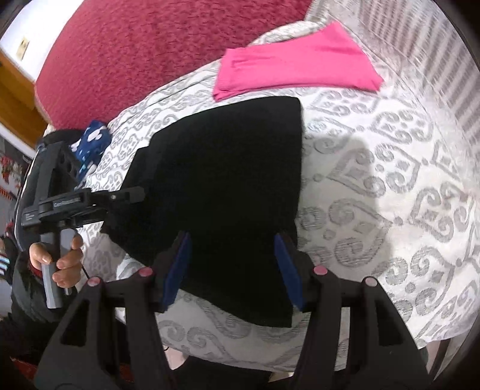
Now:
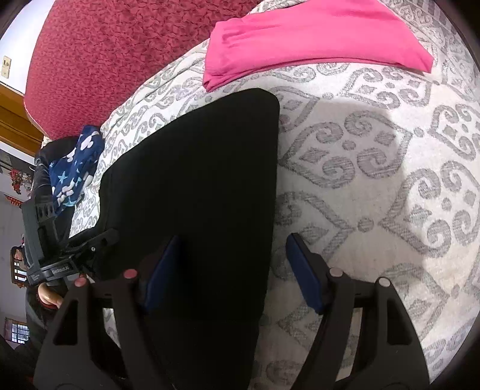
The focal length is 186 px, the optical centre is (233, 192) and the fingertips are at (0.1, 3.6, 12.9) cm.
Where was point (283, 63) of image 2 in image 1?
[273, 86]
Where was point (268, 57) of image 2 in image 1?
[263, 80]
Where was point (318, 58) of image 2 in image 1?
[298, 84]
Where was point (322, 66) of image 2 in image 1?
[299, 89]
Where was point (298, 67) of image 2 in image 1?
[282, 89]
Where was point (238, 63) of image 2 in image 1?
[240, 83]
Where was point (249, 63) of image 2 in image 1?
[249, 83]
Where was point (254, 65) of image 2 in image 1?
[252, 86]
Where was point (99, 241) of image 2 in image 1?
[121, 193]
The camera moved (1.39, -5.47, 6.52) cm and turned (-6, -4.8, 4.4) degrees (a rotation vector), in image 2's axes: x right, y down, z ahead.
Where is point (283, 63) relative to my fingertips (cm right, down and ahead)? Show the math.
Same point in image 1: (273, 86)
Lens distortion: too large to triangulate
Depth by eye ≈ 15.9 cm
Right of the camera ≈ 5.4 cm
Down from the camera ≈ -13.9 cm
From the fingertips = (right, down, depth) - fingertips = (5.4, -13.9, 15.9) - (0.1, 3.6, 12.9) = (5.3, -17.5, 3.0) cm
Would closing now pinch that exact spot? no
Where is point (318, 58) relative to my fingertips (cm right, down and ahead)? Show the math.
Same point in image 1: (298, 84)
Lens distortion: too large to triangulate
Depth by eye ≈ 13.9 cm
Right of the camera ≈ 8.8 cm
Down from the camera ≈ -13.7 cm
From the fingertips = (right, down, depth) - fingertips = (8.8, -13.7, 13.9) - (0.1, 3.6, 12.9) = (8.7, -17.3, 1.0) cm
Would closing now pinch that exact spot? no
